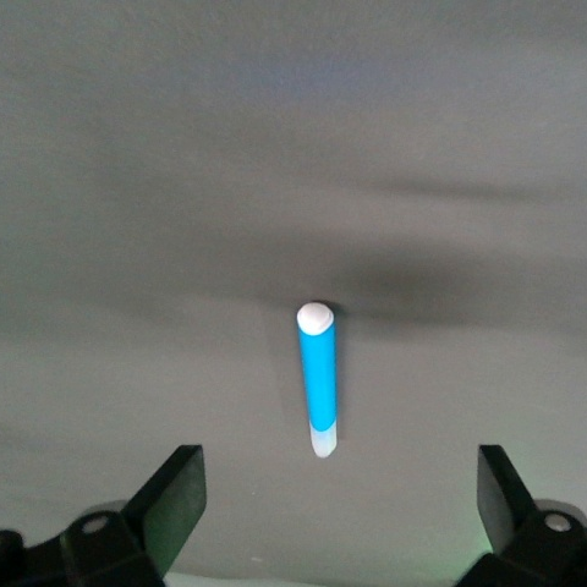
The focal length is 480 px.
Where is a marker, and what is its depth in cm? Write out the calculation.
Location: (318, 380)
Opposite edges: (305, 381), (336, 378)
Size in pixels = sqrt((336 - 305)**2 + (381 - 378)**2) = 31 px
Real size ~ 1.5 cm
Depth = focal length * real size / size in pixels = 480 * 1.5 / 31 = 23.2 cm
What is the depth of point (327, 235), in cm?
16.9
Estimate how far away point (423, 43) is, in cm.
11.8
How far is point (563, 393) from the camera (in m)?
0.229
